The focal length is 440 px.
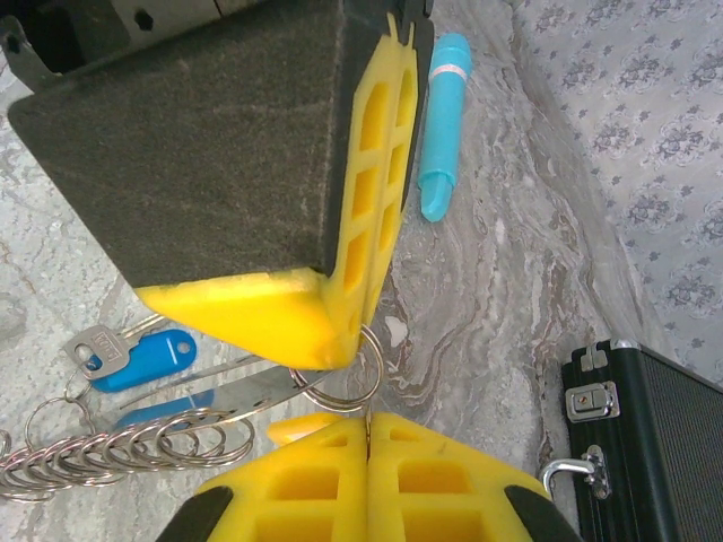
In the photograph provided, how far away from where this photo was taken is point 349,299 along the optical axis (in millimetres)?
76

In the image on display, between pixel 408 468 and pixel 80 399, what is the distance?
17.8 cm

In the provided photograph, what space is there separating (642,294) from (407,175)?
55.1cm

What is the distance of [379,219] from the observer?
0.08m

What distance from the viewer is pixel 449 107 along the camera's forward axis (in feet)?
1.32

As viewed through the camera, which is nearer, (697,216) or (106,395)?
(106,395)

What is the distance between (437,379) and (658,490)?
156 millimetres

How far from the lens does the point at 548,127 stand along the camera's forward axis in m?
0.59

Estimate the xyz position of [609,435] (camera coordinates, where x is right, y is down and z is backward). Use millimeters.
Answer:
(177, 118, -315)

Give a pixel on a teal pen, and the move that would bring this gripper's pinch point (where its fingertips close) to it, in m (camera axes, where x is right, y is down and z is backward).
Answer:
(442, 123), offset (0.069, -0.167, -0.299)

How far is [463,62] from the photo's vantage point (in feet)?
1.42

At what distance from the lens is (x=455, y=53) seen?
433 mm

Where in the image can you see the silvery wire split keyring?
[334, 403]

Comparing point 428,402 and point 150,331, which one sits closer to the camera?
point 150,331

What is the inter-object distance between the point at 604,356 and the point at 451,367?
5.07 inches

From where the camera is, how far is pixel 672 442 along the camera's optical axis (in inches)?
12.26

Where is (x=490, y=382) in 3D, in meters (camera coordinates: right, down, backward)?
(0.096, 0.083, -0.330)

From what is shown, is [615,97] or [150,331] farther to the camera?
[615,97]

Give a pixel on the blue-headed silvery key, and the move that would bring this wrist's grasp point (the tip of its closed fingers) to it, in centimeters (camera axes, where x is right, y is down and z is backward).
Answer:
[146, 359], offset (-10.2, 0.6, -11.2)

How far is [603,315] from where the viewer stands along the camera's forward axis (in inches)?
18.21
